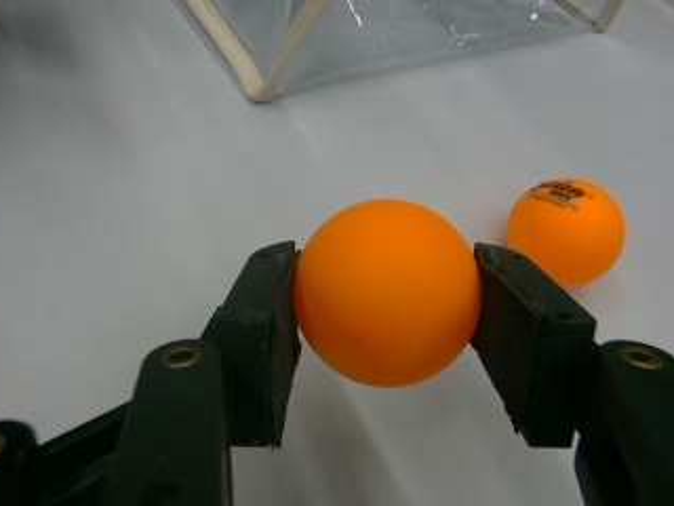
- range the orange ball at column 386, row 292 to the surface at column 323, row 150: 14 cm
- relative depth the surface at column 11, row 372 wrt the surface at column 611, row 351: 7 cm
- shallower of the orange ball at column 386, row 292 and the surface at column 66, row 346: the orange ball at column 386, row 292
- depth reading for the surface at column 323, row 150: 20 cm
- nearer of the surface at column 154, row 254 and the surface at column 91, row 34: the surface at column 154, row 254
